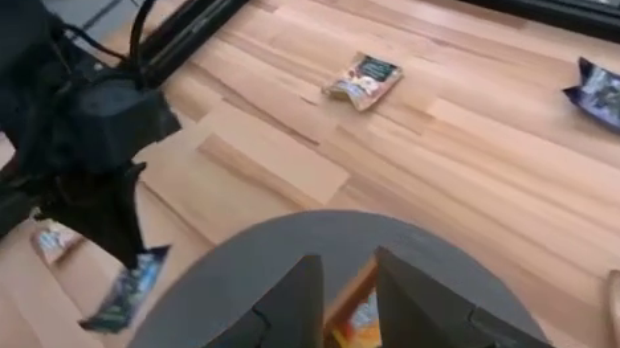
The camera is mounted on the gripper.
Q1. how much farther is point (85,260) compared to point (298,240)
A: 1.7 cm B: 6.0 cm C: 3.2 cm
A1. B: 6.0 cm

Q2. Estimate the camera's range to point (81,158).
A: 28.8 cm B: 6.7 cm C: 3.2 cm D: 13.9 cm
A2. A: 28.8 cm

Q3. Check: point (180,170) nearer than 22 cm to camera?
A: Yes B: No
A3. B: No

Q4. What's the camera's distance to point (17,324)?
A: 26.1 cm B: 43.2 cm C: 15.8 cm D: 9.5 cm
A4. B: 43.2 cm

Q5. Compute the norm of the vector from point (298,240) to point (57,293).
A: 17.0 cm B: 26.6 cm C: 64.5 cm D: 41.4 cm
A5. B: 26.6 cm

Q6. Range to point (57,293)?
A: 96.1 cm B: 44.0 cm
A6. B: 44.0 cm

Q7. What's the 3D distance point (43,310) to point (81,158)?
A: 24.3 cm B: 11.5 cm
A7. A: 24.3 cm

